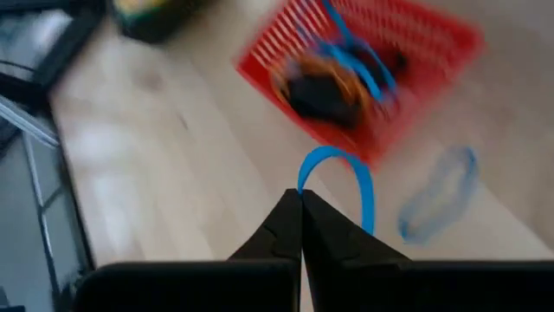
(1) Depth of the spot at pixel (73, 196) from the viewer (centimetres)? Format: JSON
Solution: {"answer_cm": 43.9}
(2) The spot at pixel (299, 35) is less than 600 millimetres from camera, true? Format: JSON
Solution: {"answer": true}
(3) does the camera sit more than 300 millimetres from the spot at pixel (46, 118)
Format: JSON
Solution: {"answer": true}
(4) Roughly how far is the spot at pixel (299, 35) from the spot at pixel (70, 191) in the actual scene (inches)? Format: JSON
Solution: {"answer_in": 16.8}
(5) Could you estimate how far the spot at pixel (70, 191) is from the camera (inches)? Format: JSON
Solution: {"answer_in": 17.4}
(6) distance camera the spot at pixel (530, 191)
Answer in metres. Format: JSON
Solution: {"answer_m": 0.187}
